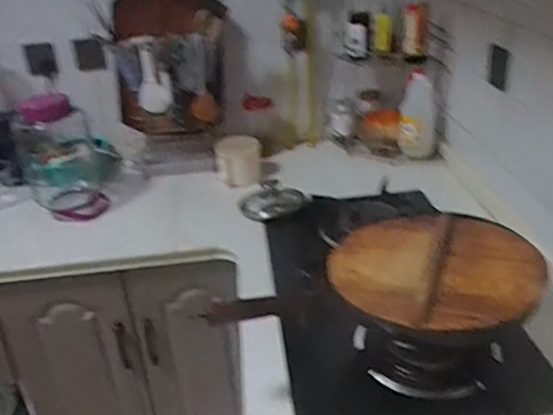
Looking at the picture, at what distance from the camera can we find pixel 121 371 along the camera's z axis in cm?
147.9

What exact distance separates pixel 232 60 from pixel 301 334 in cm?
88.5

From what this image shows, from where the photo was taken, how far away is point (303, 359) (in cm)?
95.0

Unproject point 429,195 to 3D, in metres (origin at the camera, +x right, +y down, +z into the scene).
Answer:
(0.370, -0.030, 1.403)

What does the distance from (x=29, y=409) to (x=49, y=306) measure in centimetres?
37.3

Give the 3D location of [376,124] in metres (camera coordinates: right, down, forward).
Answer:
(0.279, -0.232, 1.619)

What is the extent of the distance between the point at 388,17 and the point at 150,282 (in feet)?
3.010

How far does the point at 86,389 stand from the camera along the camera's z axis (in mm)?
1518

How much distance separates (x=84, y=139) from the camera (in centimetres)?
152.1

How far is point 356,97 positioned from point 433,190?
382 mm

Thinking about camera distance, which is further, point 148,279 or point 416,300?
point 148,279

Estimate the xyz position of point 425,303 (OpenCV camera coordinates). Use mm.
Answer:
(198, 128, 769)

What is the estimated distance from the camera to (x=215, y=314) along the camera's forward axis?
0.782 metres

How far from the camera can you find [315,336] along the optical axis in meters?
0.950

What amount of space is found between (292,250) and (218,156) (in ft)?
1.159

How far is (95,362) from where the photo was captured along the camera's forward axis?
1463mm

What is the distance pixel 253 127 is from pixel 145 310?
610 millimetres

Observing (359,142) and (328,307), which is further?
(359,142)

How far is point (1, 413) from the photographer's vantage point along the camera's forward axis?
5.033ft

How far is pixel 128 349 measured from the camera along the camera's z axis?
55.11 inches

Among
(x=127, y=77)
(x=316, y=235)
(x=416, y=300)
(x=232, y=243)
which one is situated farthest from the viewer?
(x=232, y=243)

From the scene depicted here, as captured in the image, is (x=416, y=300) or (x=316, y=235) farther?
(x=316, y=235)

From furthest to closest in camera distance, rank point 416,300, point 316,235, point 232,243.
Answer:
point 232,243 > point 316,235 > point 416,300
